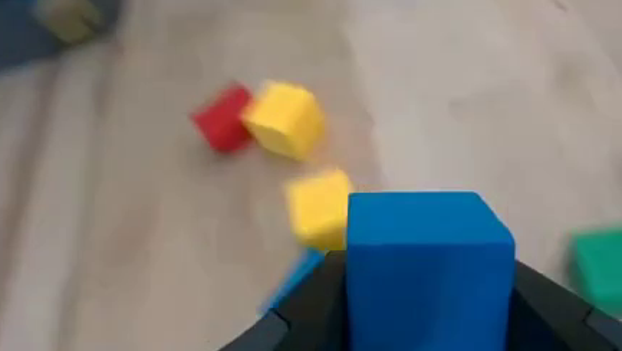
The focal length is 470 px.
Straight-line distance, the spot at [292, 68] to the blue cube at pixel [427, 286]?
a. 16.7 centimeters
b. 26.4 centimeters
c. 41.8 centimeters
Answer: b
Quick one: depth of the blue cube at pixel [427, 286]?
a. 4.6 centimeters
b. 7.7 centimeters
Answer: b
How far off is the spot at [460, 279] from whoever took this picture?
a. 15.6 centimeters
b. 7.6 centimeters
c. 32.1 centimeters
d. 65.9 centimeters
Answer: b
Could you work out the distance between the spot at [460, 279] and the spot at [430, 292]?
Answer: 0.6 centimeters
